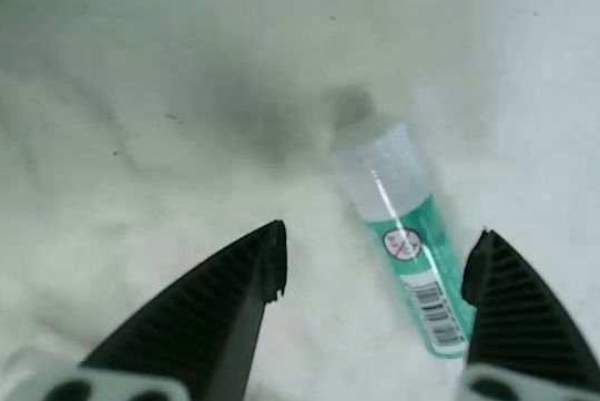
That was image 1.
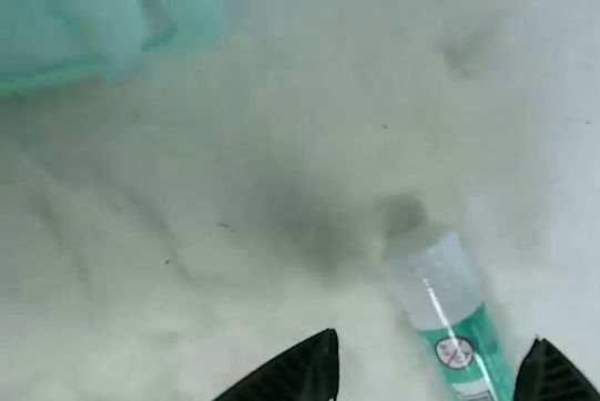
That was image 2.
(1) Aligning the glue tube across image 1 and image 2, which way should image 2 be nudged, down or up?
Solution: Up.
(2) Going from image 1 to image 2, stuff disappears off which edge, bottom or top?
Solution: Bottom.
